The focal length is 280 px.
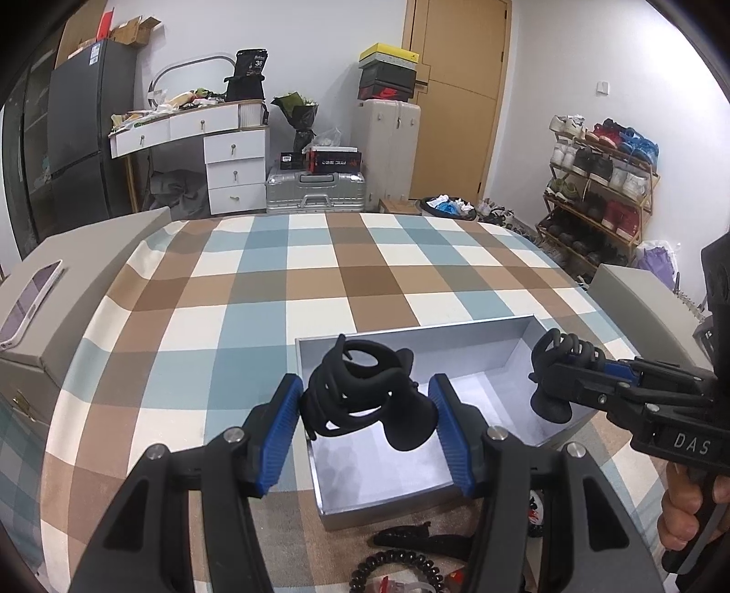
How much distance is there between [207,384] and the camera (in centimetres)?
19.3

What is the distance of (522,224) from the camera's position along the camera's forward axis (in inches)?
71.16

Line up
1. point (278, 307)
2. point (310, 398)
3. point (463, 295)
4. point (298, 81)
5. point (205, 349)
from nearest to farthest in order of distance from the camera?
point (310, 398) → point (205, 349) → point (278, 307) → point (463, 295) → point (298, 81)

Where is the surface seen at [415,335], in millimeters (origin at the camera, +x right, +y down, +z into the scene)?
(32, 15, 176)

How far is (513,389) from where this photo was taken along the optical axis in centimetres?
21.4

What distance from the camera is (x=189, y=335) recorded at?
229mm

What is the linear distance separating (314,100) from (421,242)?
1698mm

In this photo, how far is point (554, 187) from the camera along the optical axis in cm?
123.4

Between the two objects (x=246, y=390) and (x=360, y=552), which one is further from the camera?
(x=246, y=390)

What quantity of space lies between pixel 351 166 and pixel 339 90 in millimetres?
826

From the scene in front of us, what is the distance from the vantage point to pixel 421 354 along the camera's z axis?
0.189m

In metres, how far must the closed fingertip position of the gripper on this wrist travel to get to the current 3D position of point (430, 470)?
0.086

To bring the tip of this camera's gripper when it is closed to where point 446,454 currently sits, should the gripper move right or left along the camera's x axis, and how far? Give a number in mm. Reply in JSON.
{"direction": "right", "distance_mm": 28}

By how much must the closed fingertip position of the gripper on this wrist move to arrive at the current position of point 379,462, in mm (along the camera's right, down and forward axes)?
(9, 62, 31)

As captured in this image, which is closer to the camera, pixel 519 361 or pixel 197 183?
pixel 519 361

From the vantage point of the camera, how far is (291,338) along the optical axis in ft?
0.802

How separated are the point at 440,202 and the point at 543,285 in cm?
90.0

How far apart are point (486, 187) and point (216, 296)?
248.0 centimetres

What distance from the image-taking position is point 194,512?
0.375ft

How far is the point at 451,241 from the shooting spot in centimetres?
45.2

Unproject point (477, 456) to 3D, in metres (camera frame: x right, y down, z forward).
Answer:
(0.032, 0.042, 0.068)

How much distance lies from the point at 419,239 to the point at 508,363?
27.1 cm

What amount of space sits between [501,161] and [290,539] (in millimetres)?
2596

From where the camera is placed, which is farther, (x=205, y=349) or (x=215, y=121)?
(x=215, y=121)

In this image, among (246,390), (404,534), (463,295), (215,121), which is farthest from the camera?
(215,121)

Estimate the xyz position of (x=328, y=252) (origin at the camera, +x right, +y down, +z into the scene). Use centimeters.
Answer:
(-5.0, -8.0, 37.5)

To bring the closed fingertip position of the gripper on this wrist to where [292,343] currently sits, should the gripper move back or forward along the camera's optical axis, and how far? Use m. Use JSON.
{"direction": "forward", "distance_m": 0.109}
